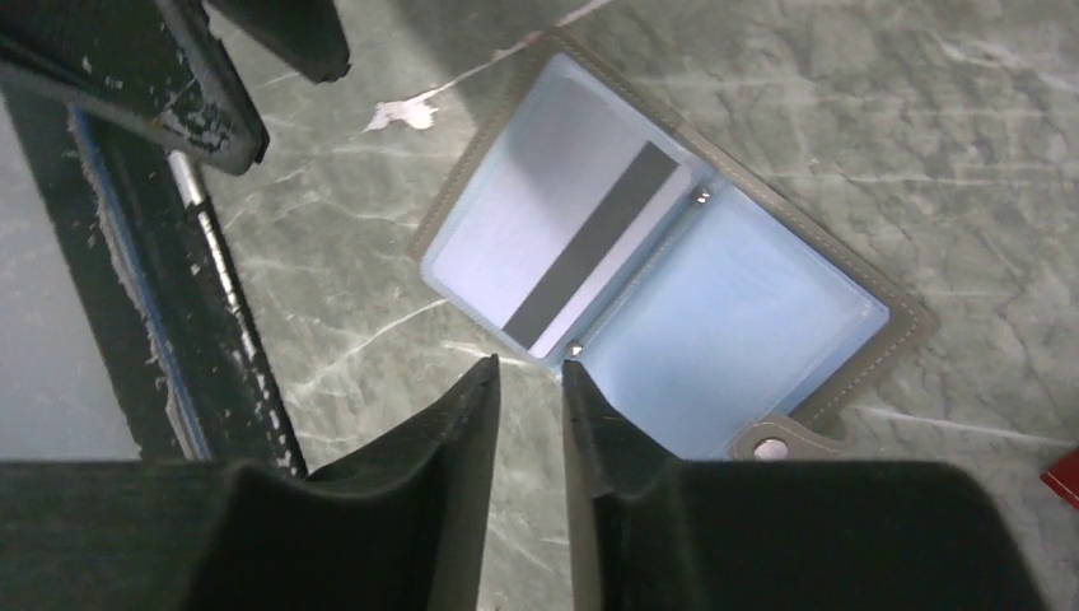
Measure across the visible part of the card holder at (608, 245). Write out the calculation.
Physical size ≈ 16.4 cm
Edges: (473, 140), (834, 414)
Apparent size = √((834 − 473)² + (414 − 140)²) = 453 px
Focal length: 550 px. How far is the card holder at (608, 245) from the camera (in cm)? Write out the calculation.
Depth = focal length × physical size / apparent size = 550 × 16.4 / 453 = 19.9 cm
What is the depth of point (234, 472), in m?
0.035
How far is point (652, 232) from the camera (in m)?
0.184
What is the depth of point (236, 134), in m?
0.113
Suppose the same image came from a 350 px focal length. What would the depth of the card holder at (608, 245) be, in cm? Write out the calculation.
Depth = focal length × physical size / apparent size = 350 × 16.4 / 453 = 12.7 cm
